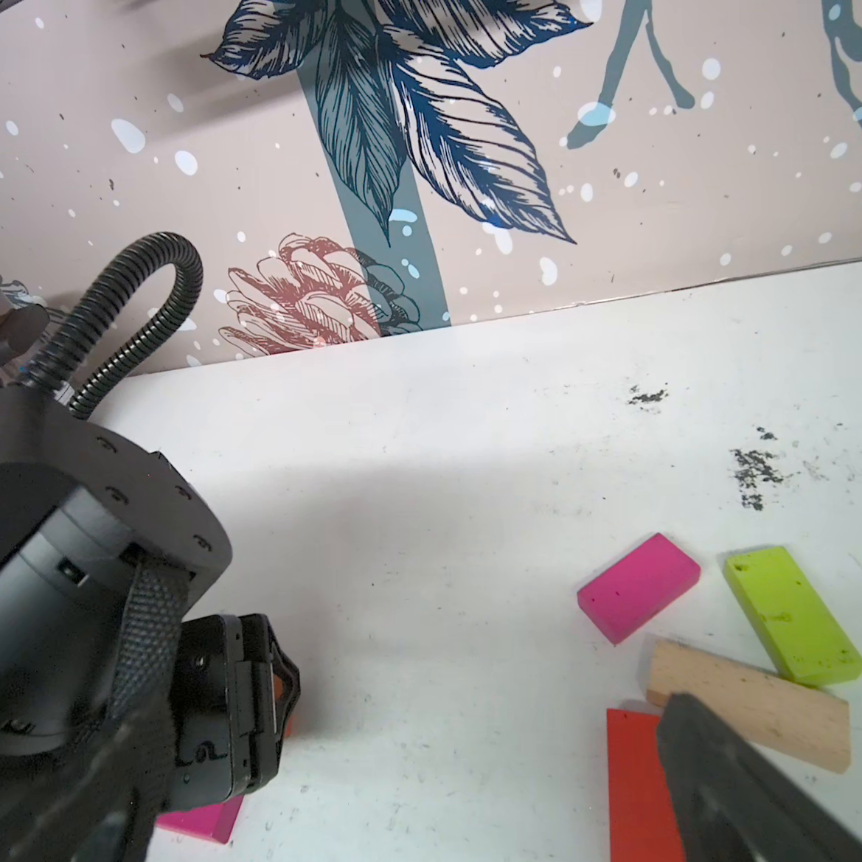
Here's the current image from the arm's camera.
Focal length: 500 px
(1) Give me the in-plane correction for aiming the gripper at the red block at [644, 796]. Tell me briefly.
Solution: 3.7 inches right and 5.1 inches down, then it's aligned.
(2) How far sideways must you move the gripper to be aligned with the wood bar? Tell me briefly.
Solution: Probably 5.9 inches right.
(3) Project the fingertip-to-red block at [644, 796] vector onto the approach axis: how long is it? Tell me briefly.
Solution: Estimated 2.4 inches.
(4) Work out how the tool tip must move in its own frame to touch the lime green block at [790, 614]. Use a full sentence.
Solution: The gripper should go 7.0 inches right, 3.5 inches down and 4.6 inches forward.
